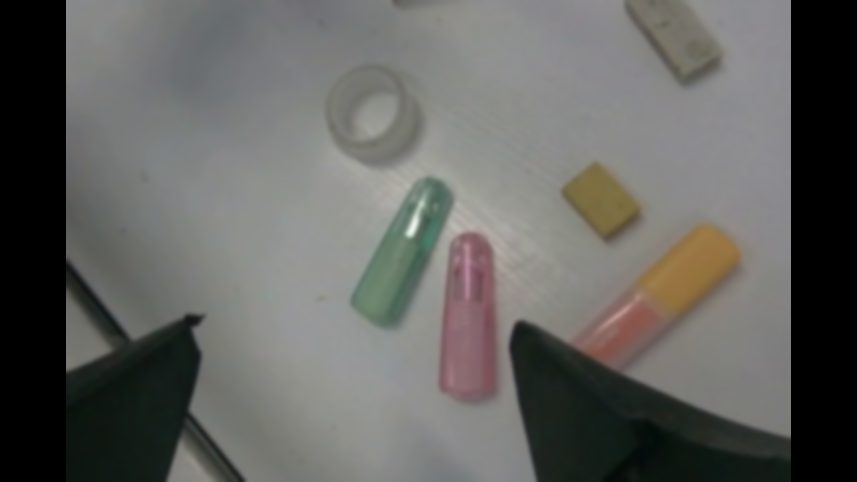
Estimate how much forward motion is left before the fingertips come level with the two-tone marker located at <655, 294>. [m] 0.067 m
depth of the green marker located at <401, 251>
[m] 0.295 m
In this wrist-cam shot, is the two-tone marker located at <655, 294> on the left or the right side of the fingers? Right
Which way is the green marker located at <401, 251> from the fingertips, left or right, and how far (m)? 0.020 m to the right
